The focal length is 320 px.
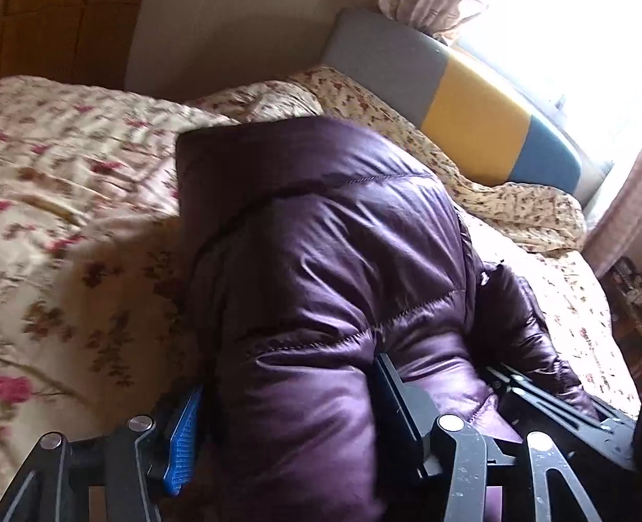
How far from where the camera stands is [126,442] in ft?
0.192

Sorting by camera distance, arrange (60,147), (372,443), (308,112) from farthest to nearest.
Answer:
(308,112)
(60,147)
(372,443)

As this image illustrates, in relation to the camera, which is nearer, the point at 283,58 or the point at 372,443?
the point at 372,443

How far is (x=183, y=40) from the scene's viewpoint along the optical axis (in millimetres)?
1122

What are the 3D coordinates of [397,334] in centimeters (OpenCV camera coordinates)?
(3.2, 3.0, 13.0)

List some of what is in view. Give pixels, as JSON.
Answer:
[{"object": "bright window", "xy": [571, 23]}]

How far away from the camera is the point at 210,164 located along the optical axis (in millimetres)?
139

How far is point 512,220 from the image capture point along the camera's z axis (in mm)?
1060

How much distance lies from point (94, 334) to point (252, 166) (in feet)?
0.398

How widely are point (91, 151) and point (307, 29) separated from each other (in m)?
1.201

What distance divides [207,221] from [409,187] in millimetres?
96

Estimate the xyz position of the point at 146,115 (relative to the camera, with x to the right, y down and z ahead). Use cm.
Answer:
(-22.3, -19.6, 34.5)

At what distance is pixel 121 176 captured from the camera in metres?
0.241

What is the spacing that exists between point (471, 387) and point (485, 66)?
1.443m

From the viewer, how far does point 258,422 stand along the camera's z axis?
83 mm

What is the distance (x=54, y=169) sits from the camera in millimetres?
216

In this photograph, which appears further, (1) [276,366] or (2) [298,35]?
(2) [298,35]

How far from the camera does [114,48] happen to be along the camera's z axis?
1.015m
